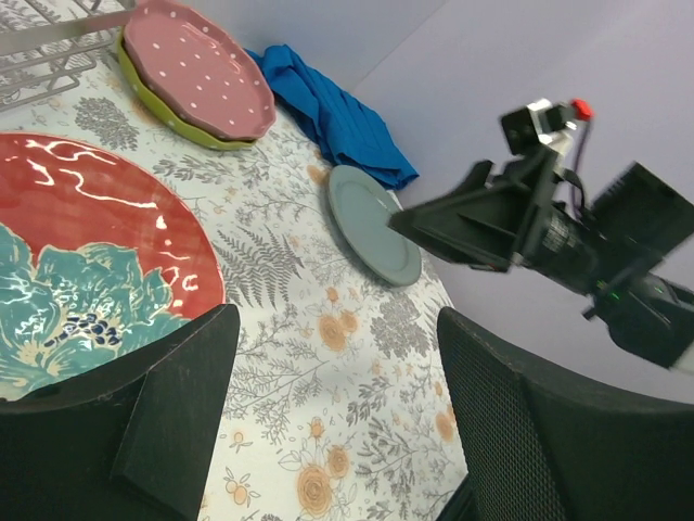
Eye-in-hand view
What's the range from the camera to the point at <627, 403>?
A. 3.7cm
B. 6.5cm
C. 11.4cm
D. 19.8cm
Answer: B. 6.5cm
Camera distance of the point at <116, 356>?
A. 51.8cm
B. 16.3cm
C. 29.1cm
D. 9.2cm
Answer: C. 29.1cm
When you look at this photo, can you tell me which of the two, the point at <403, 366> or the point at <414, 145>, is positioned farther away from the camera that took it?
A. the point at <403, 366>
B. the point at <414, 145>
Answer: B. the point at <414, 145>
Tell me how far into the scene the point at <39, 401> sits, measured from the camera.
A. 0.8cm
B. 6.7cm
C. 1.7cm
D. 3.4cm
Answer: B. 6.7cm
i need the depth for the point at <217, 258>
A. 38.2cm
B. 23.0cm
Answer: A. 38.2cm
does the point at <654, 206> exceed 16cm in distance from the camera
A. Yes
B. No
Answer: A. Yes
